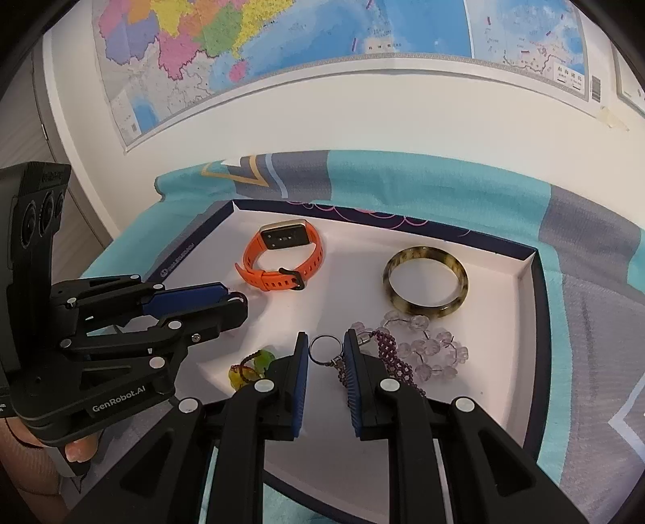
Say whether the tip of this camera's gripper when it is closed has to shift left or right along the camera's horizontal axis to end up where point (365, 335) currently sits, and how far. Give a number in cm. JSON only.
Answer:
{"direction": "right", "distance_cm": 2.2}

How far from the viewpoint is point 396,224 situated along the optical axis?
0.595 feet

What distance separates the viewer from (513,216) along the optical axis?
0.646 feet

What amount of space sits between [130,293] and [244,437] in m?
0.12

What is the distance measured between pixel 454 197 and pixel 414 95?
0.11 meters

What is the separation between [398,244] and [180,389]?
0.20 metres

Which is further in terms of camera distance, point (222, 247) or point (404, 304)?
point (222, 247)

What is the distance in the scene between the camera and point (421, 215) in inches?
9.79

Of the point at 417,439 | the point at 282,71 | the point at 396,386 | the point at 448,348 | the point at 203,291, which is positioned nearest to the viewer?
the point at 417,439

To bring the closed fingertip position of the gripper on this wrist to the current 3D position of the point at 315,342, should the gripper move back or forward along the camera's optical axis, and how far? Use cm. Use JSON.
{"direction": "forward", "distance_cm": 2.3}

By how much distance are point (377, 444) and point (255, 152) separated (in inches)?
14.32

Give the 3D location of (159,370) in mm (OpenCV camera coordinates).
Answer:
(-64, 36, 76)

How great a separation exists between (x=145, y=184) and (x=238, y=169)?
438mm

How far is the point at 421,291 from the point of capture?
0.532ft

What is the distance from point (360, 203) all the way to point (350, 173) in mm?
39

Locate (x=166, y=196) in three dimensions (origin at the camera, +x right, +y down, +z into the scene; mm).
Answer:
(-343, -178, 436)

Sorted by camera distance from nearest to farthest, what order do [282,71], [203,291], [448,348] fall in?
[448,348]
[203,291]
[282,71]

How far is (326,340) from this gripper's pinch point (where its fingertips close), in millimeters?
22

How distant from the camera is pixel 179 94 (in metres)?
0.28

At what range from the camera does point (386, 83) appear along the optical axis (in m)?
0.18

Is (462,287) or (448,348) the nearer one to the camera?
(448,348)

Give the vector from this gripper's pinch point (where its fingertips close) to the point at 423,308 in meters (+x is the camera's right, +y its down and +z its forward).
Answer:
(0.059, -0.018, 0.013)

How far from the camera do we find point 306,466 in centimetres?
10.1

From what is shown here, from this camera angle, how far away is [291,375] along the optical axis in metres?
0.09

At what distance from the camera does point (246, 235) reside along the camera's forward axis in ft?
0.81

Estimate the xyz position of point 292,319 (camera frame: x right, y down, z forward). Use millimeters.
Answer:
(-22, 28, 167)
